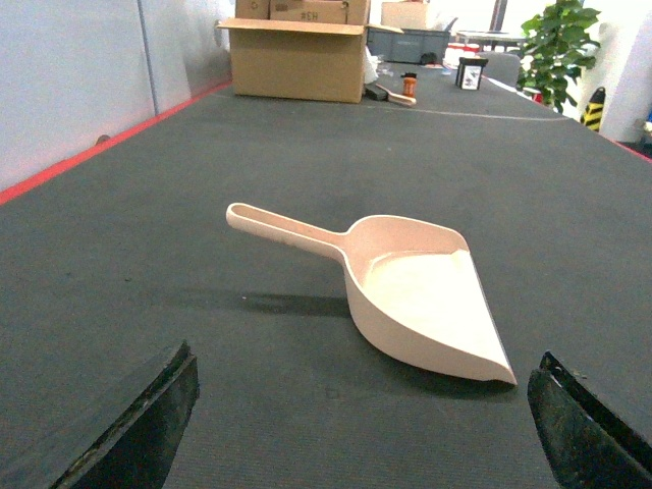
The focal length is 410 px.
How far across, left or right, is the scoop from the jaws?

Estimate: 8.5 cm right.

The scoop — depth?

It's 46.5 cm away.

